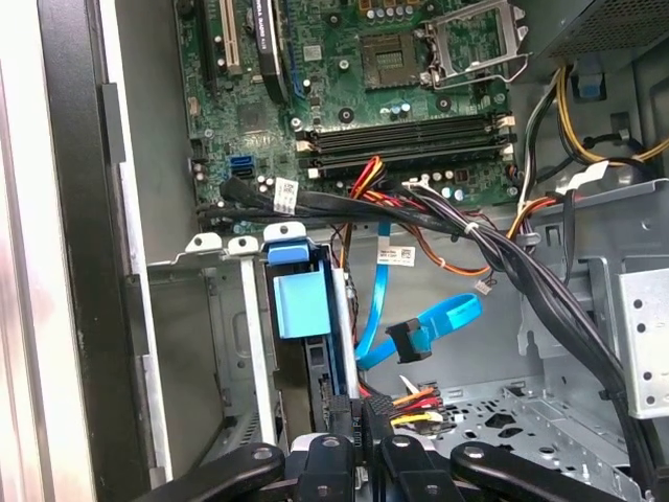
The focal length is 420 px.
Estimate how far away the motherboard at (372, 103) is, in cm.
31.9
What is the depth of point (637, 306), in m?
0.170
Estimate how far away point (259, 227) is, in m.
0.315
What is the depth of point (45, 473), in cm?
33.0
